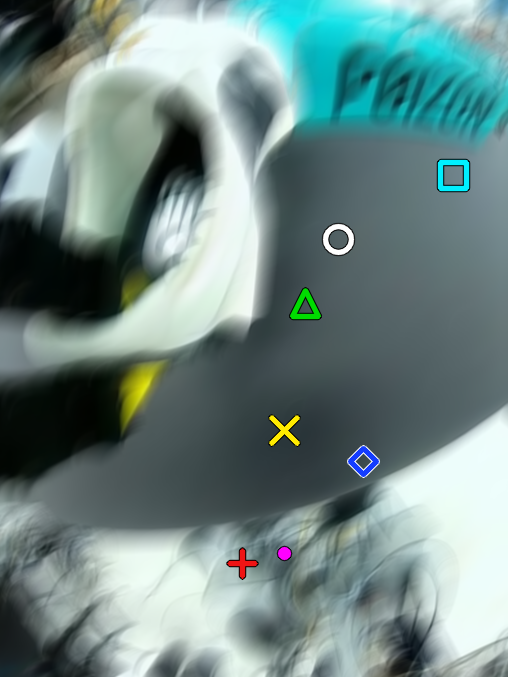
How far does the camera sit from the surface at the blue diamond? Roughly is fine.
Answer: 21 cm
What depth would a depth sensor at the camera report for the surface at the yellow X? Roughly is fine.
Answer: 23 cm
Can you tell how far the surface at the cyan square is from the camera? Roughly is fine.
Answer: 25 cm
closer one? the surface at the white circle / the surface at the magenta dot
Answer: The surface at the white circle
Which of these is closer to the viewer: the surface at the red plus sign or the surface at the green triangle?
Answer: The surface at the green triangle
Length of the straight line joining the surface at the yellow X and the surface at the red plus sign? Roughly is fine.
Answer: 86 cm
